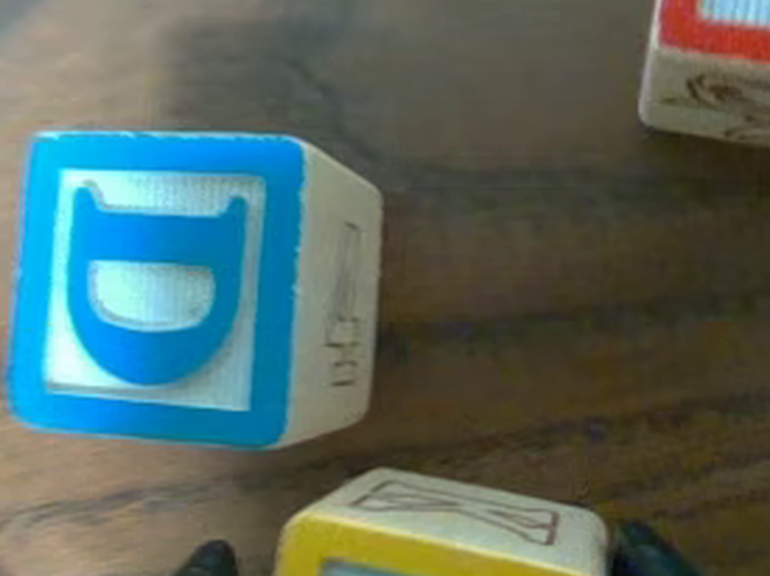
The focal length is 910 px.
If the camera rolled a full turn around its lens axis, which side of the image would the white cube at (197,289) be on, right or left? left
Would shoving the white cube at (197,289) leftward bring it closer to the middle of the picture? no
